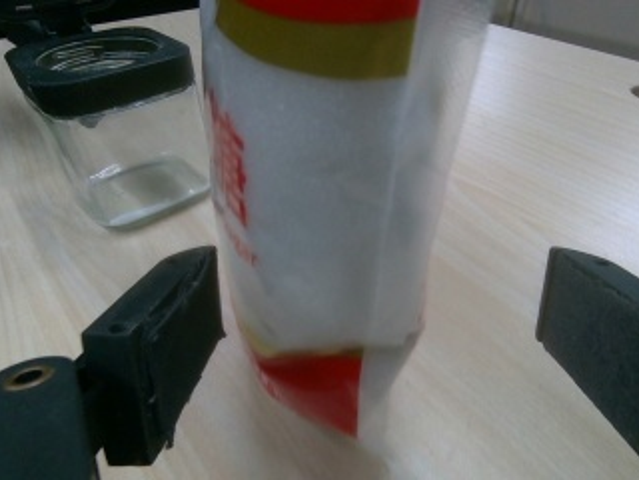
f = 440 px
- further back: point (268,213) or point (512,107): Point (512,107)
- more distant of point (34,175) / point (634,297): Point (34,175)
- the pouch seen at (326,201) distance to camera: 2.9 in
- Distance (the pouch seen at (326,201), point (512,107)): 13.0 in
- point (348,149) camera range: 2.7 in
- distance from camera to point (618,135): 12.2 in
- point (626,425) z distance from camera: 2.8 in
